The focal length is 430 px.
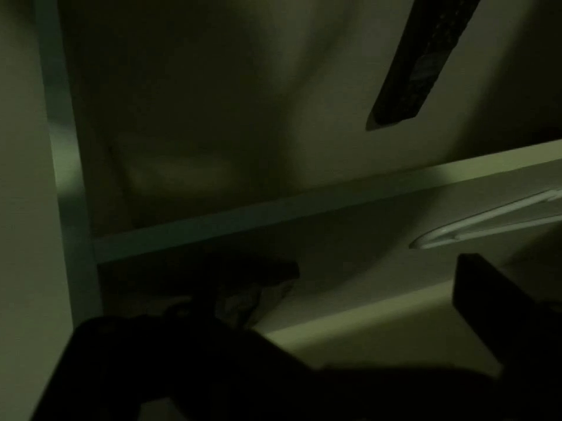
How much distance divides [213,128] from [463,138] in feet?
1.335

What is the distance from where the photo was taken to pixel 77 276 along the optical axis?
7.50 inches

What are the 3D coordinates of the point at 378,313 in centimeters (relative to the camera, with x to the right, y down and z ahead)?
(13.0, 13.8, 58.2)

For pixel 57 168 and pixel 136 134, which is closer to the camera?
pixel 57 168

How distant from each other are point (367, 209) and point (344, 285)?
18.5cm

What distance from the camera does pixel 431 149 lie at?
0.656 metres

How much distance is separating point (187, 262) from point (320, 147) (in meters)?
0.353

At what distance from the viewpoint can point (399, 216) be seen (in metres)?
0.269

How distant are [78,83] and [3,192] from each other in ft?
0.722

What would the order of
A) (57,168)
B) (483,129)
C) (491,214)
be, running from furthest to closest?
(483,129) → (491,214) → (57,168)

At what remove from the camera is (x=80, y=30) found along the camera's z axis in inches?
11.42

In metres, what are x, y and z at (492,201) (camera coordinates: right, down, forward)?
(0.146, -0.006, 0.305)

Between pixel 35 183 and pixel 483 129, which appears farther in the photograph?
pixel 483 129

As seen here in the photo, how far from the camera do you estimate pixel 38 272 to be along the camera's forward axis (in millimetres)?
543

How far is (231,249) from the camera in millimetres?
225

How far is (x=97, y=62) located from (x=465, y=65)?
384 mm

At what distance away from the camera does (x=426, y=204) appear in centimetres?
26.7

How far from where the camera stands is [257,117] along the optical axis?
447mm

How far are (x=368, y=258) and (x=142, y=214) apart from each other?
317 millimetres

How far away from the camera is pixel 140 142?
42.2 cm

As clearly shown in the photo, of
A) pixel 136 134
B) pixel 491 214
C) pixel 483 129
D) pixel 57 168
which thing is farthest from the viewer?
pixel 483 129

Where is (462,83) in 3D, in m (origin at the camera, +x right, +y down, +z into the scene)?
(0.213, -0.150, 0.517)

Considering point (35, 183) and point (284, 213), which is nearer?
point (284, 213)
